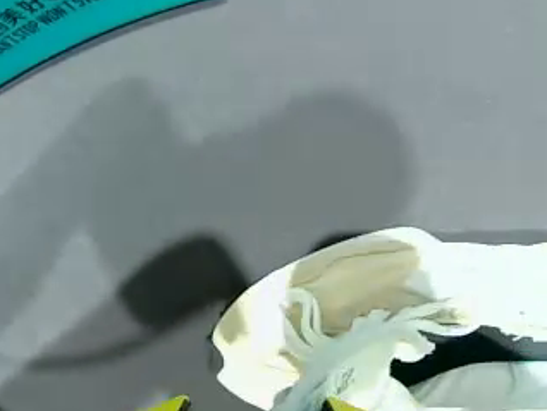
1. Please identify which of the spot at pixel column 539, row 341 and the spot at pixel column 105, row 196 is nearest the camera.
the spot at pixel column 539, row 341
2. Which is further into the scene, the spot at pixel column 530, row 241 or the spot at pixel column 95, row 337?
the spot at pixel column 95, row 337
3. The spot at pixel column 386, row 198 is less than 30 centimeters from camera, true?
yes
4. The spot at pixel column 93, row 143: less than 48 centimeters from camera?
yes
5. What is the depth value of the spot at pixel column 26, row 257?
about 28.3 centimeters
